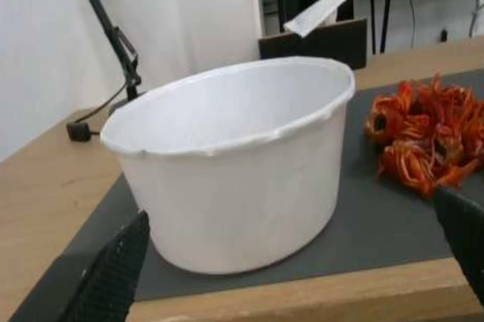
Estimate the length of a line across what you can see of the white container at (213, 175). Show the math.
True span ~ 16.7 cm
Endpoints: (136, 199), (343, 135)
Span in pixels = sqrt((343 - 136)**2 + (199 - 135)**2) = 217 px
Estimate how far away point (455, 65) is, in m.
0.638
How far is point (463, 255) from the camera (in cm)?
9.4
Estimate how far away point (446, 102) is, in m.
0.362
